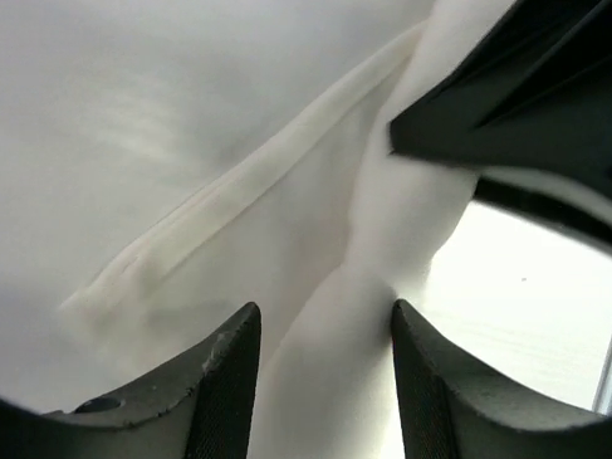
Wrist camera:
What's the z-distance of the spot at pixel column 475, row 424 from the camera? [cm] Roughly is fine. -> 6 centimeters.
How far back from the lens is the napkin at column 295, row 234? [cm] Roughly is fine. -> Approximately 17 centimeters.
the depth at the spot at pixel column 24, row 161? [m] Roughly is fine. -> It's roughly 0.13 meters from the lens.
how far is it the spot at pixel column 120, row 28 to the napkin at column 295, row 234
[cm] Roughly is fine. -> Somewhere around 8 centimeters.
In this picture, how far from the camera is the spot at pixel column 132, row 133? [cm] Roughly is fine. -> That's 14 centimeters.
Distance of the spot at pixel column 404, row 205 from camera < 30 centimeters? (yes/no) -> Yes.
